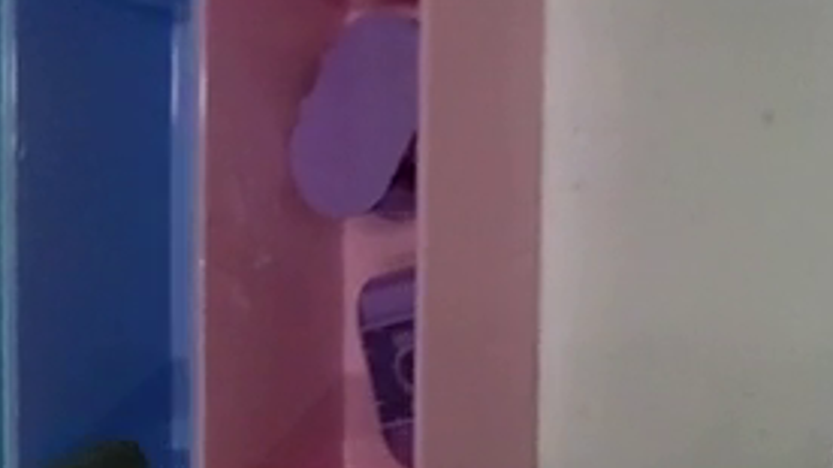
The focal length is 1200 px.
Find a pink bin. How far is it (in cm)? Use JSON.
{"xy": [300, 460], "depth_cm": 37.5}
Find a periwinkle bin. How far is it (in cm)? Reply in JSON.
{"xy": [125, 273], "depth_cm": 40.6}
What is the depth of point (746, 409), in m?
0.340
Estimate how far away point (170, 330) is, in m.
0.425
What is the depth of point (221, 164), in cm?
33.6
